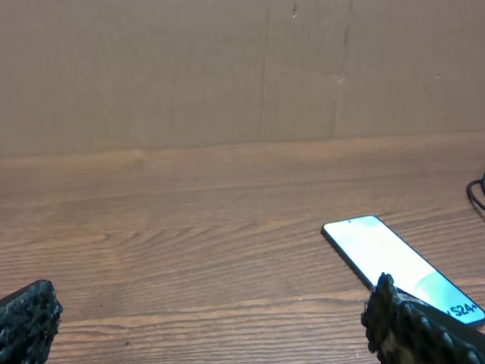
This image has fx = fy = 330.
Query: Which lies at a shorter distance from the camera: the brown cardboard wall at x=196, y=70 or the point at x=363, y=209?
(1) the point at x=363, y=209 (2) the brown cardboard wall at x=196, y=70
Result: 1
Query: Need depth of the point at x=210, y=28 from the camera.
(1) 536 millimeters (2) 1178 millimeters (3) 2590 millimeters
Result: 1
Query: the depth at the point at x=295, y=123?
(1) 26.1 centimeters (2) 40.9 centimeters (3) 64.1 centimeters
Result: 3
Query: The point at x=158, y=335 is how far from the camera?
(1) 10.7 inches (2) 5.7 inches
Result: 1
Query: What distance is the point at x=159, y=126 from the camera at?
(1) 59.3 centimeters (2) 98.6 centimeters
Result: 1
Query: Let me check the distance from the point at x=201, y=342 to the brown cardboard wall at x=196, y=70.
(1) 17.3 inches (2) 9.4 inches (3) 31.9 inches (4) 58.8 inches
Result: 1
